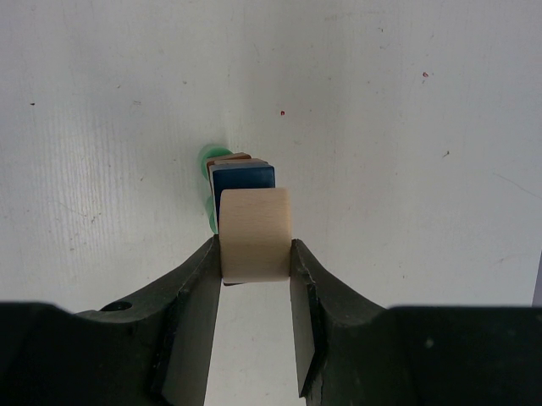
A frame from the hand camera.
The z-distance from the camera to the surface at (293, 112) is 32.2 centimetres.
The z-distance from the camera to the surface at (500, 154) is 39.3 centimetres.
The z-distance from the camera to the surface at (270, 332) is 36.9 centimetres.
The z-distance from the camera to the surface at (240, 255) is 13.8 centimetres.
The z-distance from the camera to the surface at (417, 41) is 33.8 centimetres.
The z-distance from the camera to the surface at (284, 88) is 31.5 centimetres.
